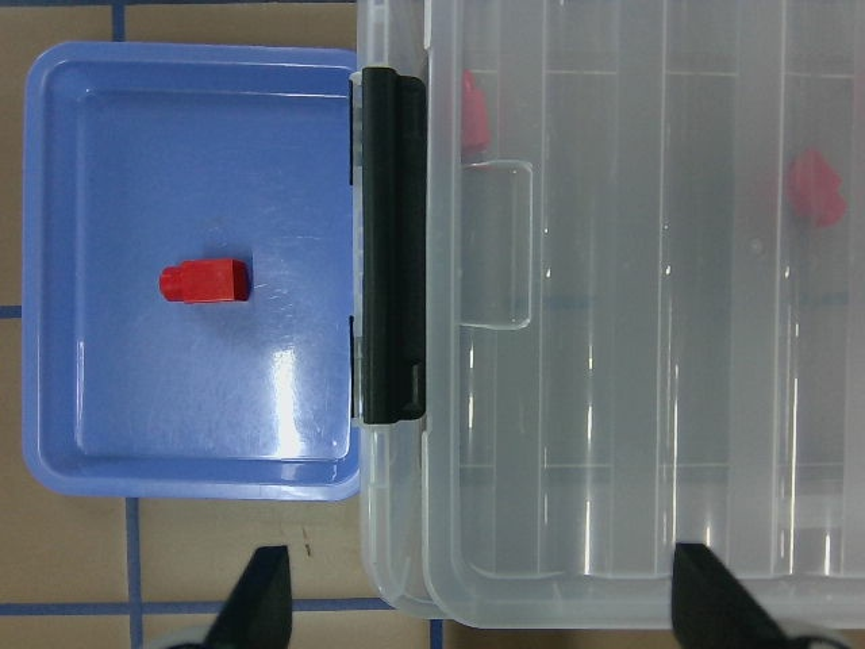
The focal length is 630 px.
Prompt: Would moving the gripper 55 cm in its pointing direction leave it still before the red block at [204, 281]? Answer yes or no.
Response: No

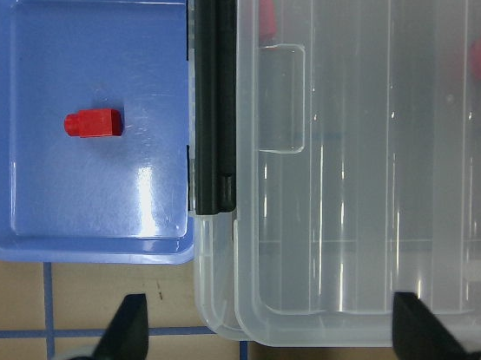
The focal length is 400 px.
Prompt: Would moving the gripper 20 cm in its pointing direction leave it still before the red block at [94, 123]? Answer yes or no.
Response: Yes

